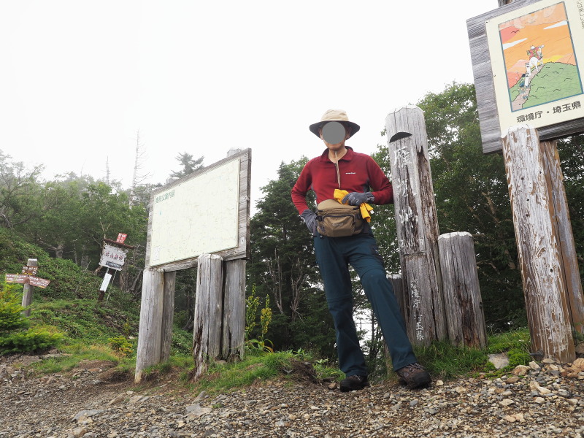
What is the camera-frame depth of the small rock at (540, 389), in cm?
250.8
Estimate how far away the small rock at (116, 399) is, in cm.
467.8
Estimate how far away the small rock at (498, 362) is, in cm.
299.3
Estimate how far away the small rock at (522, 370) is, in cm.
274.8
